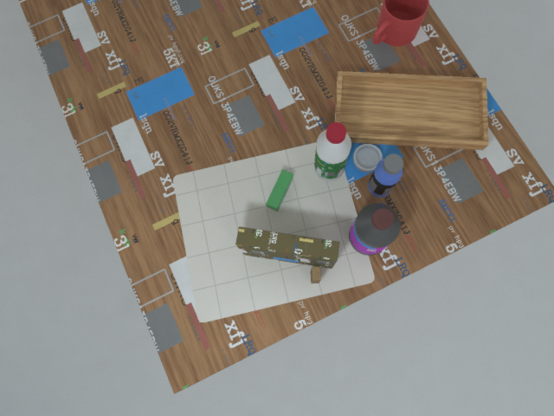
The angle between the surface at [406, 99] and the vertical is 90°.
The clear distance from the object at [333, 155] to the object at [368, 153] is 17 mm.
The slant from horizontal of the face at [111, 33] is 0°.
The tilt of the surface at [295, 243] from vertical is 90°.
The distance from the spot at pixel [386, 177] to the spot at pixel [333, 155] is 94 mm.
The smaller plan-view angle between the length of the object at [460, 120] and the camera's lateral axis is 5°.
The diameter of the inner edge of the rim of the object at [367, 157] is 44 mm.
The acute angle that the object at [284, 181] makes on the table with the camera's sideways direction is 65°.
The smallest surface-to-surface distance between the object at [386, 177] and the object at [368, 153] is 6 mm.
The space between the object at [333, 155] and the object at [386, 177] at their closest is 48 mm.
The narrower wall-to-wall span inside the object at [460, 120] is 116 mm.
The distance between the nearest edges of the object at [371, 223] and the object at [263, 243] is 34 mm.
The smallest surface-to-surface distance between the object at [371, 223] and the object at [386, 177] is 40 mm.
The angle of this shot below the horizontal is 76°.
